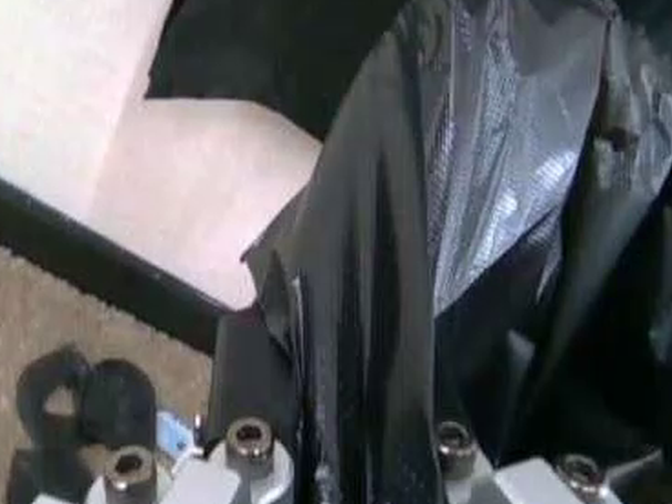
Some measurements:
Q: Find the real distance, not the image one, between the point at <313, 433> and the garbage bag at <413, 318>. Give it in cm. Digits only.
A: 2.3
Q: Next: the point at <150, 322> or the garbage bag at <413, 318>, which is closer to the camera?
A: garbage bag at <413, 318>
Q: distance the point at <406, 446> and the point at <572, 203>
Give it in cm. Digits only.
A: 10.8
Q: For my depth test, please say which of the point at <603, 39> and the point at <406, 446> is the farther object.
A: point at <603, 39>
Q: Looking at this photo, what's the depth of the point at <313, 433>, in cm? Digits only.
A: 10.2
